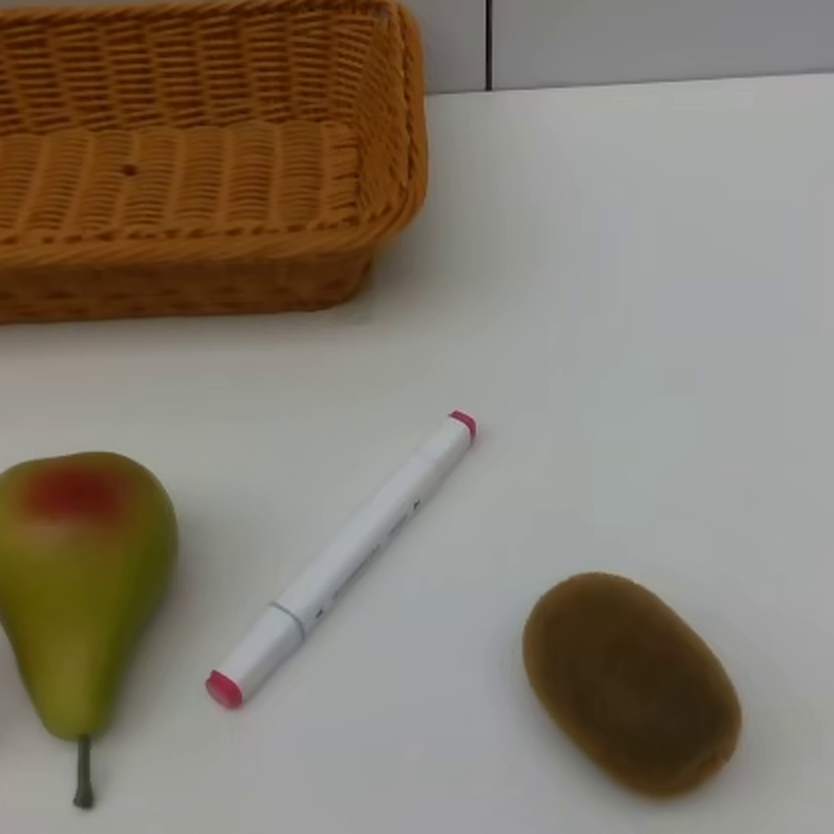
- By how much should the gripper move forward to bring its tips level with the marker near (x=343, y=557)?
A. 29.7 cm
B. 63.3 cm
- A
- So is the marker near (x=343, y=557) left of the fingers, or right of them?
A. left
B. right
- A
